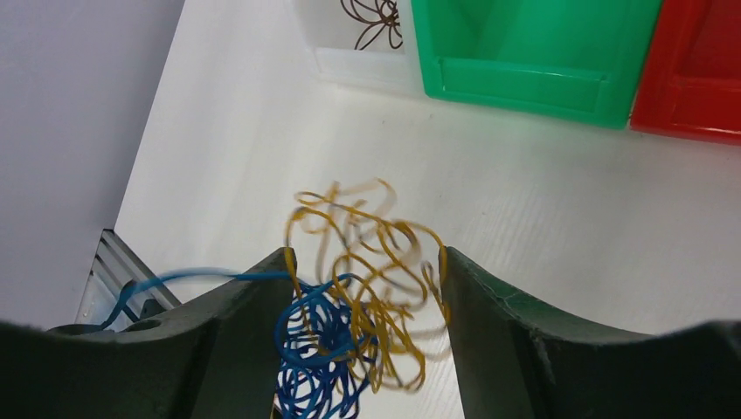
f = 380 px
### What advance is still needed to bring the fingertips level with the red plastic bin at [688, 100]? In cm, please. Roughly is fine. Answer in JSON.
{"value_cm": 6}

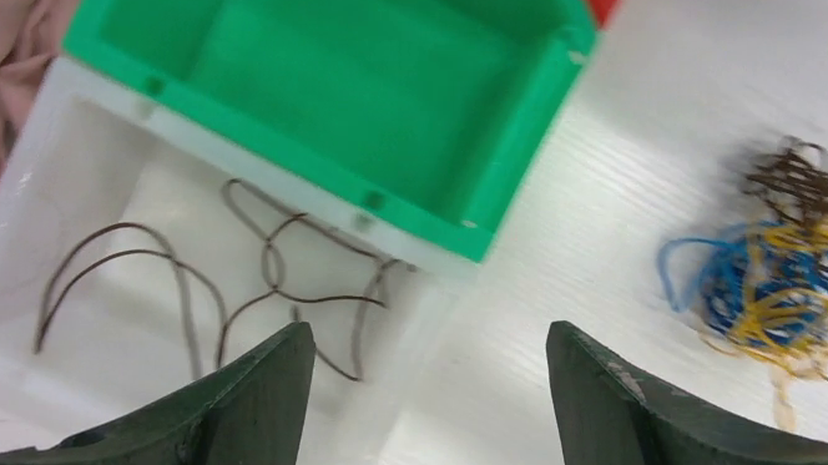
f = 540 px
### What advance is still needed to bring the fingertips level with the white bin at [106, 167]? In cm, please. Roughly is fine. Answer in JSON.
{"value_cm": 10}

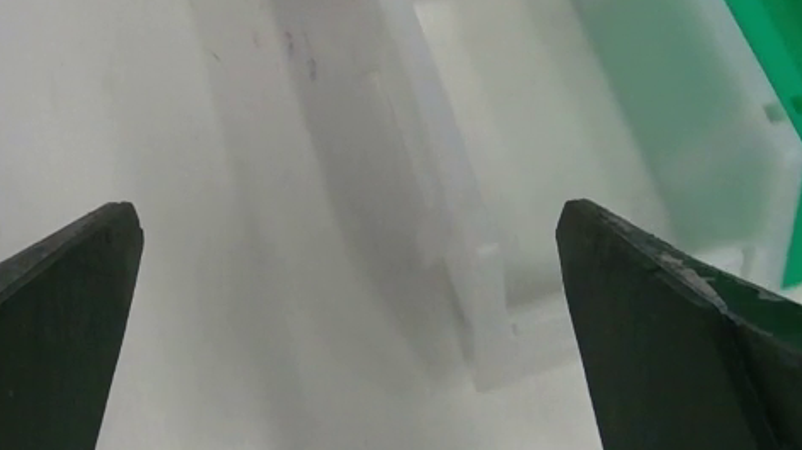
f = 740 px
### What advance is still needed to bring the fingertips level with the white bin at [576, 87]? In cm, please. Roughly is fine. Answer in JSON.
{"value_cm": 14}

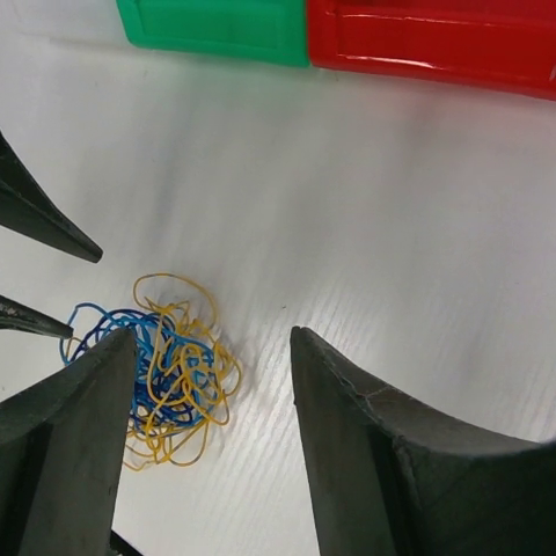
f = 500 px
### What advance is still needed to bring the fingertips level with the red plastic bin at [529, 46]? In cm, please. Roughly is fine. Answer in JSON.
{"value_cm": 11}

